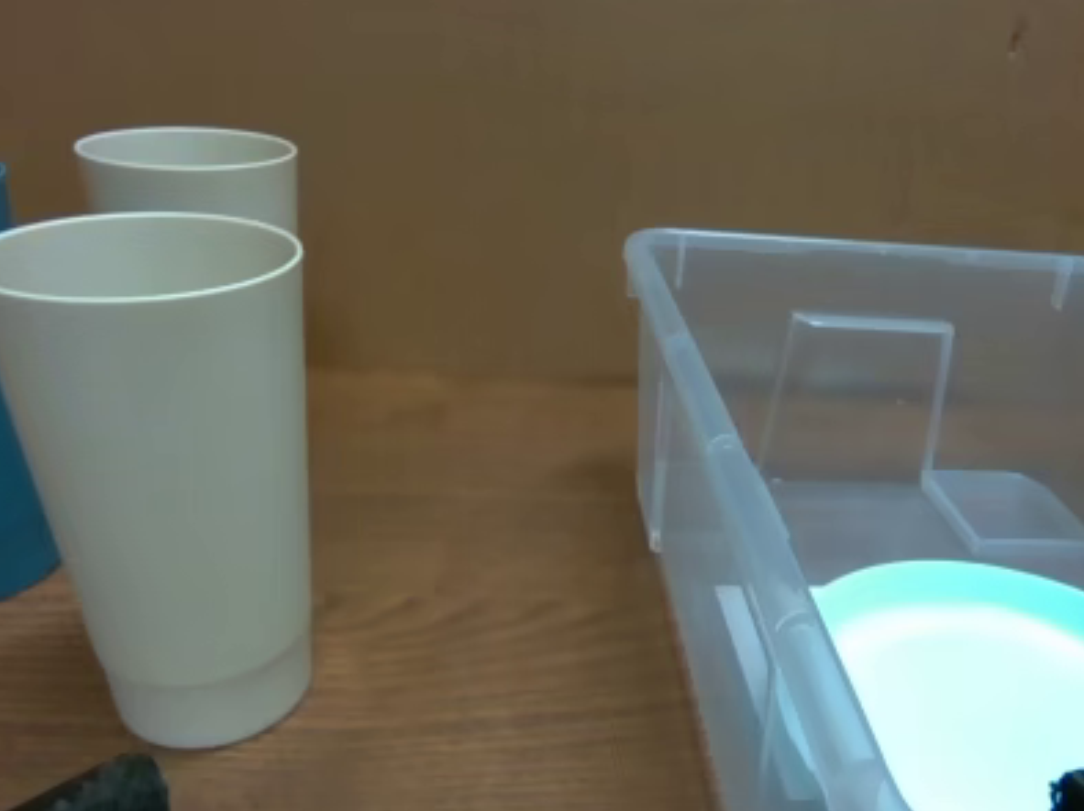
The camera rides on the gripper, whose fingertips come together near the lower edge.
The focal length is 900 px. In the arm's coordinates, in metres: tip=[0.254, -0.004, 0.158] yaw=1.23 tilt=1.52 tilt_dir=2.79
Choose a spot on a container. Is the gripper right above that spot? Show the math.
Container: pixel (925, 402)
Where the gripper would land: below the picture
Error right in the picture ~ 0.185 m
Error up in the picture ~ 0.388 m
Picture right, in the arm's axes = (cos(yaw), sin(yaw)) = (cos(1.23), sin(1.23)) = (0.334, 0.942)
Picture up, in the arm's axes = (-sin(yaw), cos(yaw)) = (-0.942, 0.334)
Move = error right * picture right + error up * picture up = 0.185 * (0.334, 0.942) + 0.388 * (-0.942, 0.334) = (-0.304, 0.304) m
Target = tip + move = (0.254, -0.004) + (-0.304, 0.304) = (-0.050, 0.300) m
Distance to move = sqrt((-0.304)**2 + 0.304**2) = 0.430 m
Lined up (within 0.02 m)? 0.430 >= 0.02, so no
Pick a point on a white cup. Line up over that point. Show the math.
White cup: pixel (136, 303)
Where the gripper would land: below the picture
Error right in the picture ~ -0.119 m
Error up in the picture ~ 0.150 m
Picture right, in the arm's axes = (cos(yaw), sin(yaw)) = (cos(1.23), sin(1.23)) = (0.334, 0.942)
Picture up, in the arm's axes = (-sin(yaw), cos(yaw)) = (-0.942, 0.334)
Move = error right * picture right + error up * picture up = -0.119 * (0.334, 0.942) + 0.150 * (-0.942, 0.334) = (-0.181, -0.062) m
Target = tip + move = (0.254, -0.004) + (-0.181, -0.062) = (0.073, -0.066) m
Distance to move = sqrt((-0.181)**2 + (-0.062)**2) = 0.191 m
Lined up before the move (within 0.02 m)? 0.191 >= 0.02, so no
